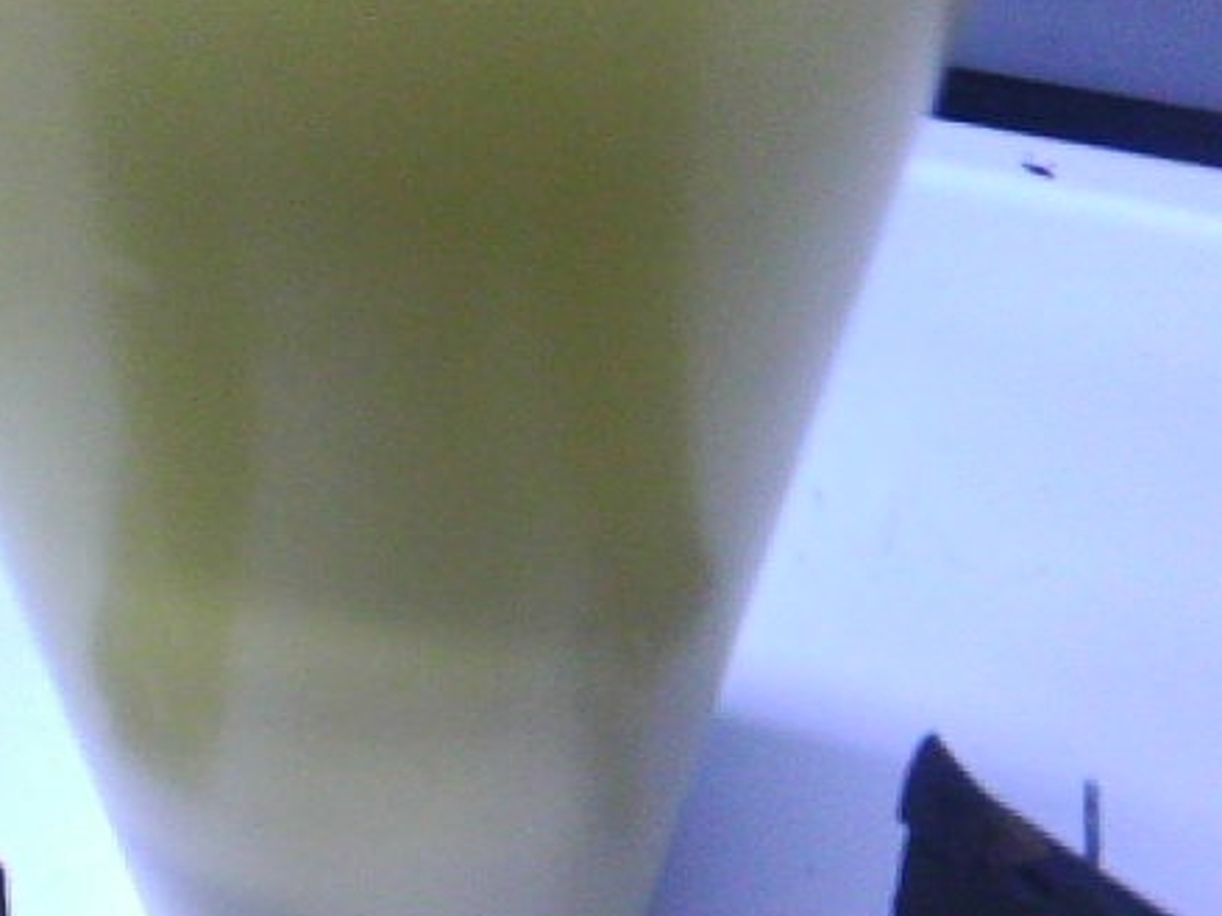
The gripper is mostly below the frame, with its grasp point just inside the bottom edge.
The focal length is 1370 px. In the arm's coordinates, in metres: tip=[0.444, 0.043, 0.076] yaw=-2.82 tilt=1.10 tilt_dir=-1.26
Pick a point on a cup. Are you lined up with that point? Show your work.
Cup: at (374, 251)
Spot straight below the gripper: (447, 900)
Gap right in the image ≈ -0.004 m
Gap up in the image ≈ -0.003 m
Image right, in the arm's axes = (cos(yaw), sin(yaw)) = (cos(-2.82), sin(-2.82)) = (-0.949, -0.316)
Image up, in the arm's axes = (-sin(yaw), cos(yaw)) = (0.316, -0.949)
Move = gap right · image right + gap up · image up = -0.004 · (-0.949, -0.316) + (-0.003) · (0.316, -0.949) = (0.003, 0.004) m
Goal = tip + move = (0.444, 0.043) + (0.003, 0.004) = (0.447, 0.047) m
Length of the move = √(0.003² + 0.004²) = 0.005 m
Lined up (within 0.02 m)? 0.005 < 0.02, so yes
